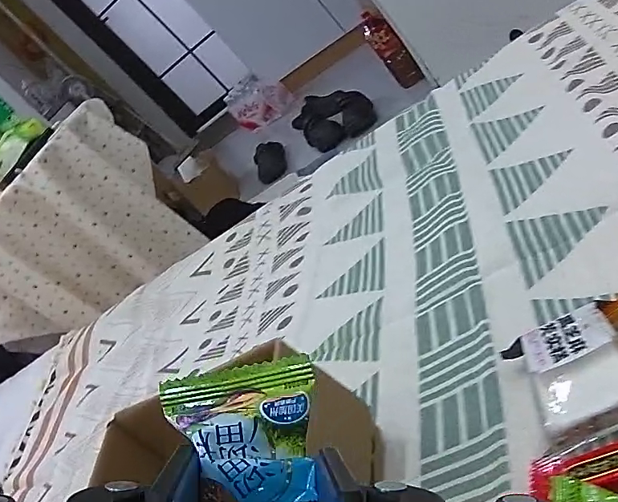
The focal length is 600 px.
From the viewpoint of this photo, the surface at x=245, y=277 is 65.7 centimetres away.
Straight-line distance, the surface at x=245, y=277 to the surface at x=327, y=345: 23.3 centimetres.
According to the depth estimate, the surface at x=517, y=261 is 37.2 centimetres from the camera.
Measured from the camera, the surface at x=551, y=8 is 141.7 centimetres away.
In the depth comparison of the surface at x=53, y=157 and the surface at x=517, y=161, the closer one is the surface at x=517, y=161.
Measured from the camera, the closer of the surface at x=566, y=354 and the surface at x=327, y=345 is the surface at x=566, y=354.
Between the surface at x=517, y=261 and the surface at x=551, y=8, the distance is 134.1 centimetres.
